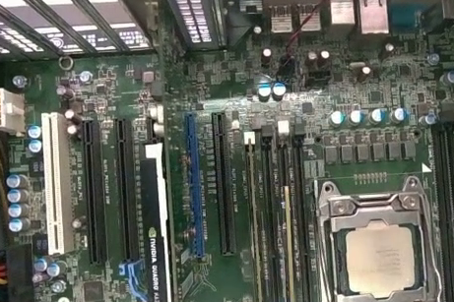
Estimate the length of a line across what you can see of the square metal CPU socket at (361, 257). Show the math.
Real span ≈ 7.5 cm
Opposite edges: (320, 260), (433, 253)
Apparent span = √((433 - 320)² + (260 - 253)²) = 113 px
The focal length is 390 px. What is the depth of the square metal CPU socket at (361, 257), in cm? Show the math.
Depth = focal length · real span / apparent span = 390 · 7.5 / 113 = 25.9 cm
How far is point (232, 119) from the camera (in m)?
0.25
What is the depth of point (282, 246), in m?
0.25
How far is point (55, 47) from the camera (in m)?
0.23
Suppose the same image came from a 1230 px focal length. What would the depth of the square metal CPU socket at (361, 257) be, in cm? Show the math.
Depth = focal length · real span / apparent span = 1230 · 7.5 / 113 = 81.6 cm
